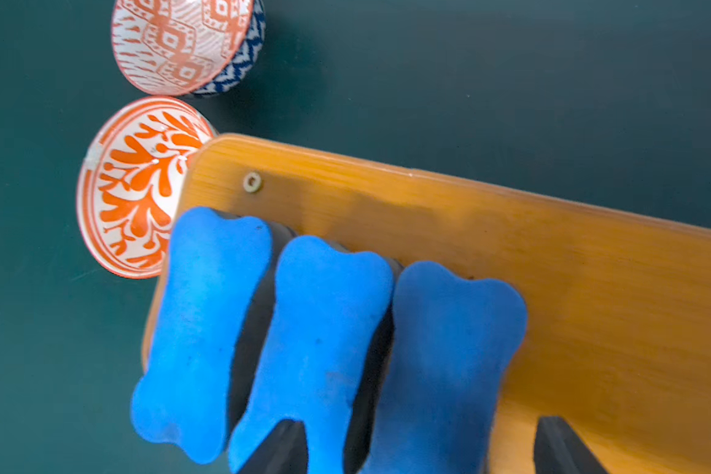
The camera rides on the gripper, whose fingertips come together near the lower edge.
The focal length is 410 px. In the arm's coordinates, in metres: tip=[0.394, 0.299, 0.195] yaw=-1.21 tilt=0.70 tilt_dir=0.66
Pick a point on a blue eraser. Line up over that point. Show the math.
Blue eraser: pixel (439, 395)
Spot straight below the gripper: (429, 444)
Gap right in the image ~ 0.002 m
Gap up in the image ~ 0.011 m
Image right, in the arm's axes = (cos(yaw), sin(yaw)) = (cos(-1.21), sin(-1.21)) = (0.353, -0.936)
Image up, in the arm's axes = (-sin(yaw), cos(yaw)) = (0.936, 0.353)
Move = gap right * image right + gap up * image up = 0.002 * (0.353, -0.936) + 0.011 * (0.936, 0.353) = (0.011, 0.002) m
New position = tip + move = (0.394, 0.299) + (0.011, 0.002) = (0.405, 0.301) m
Length of the move = sqrt(0.011**2 + 0.002**2) = 0.011 m
Lined up before the move (within 0.02 m)? 0.011 < 0.02, so yes
